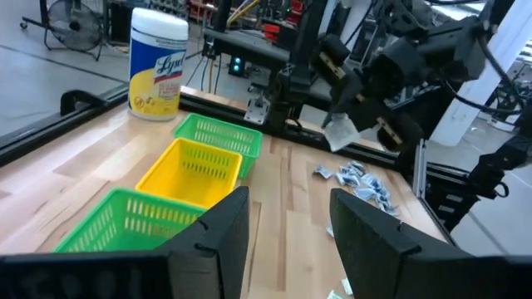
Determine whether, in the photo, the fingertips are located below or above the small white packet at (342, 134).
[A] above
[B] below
B

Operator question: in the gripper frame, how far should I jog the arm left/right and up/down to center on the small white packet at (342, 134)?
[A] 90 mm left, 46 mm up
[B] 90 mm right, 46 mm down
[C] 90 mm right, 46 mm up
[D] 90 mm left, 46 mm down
B

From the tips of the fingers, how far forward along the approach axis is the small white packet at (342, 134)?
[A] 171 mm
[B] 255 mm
B

